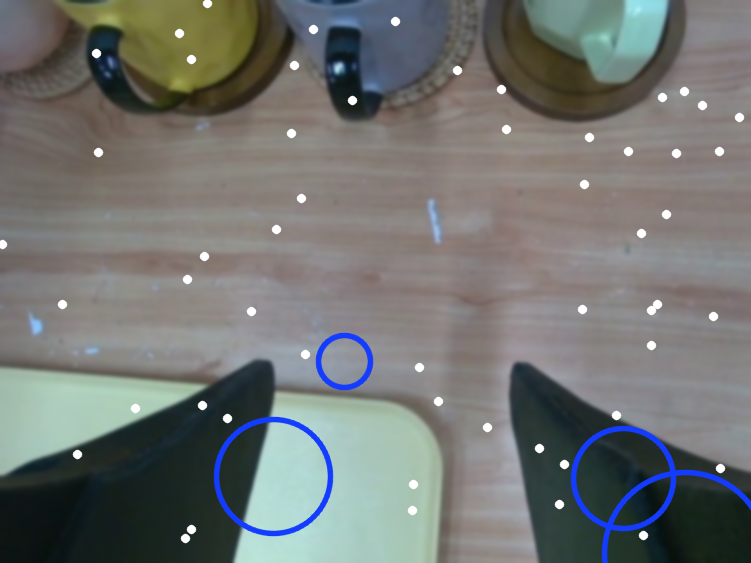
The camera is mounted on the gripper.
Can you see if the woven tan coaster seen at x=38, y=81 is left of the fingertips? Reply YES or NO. YES.
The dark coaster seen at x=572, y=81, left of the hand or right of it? Right.
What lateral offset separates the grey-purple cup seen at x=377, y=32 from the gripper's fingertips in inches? Left 0.4 inches.
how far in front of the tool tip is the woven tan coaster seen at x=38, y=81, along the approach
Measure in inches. 9.3 inches.
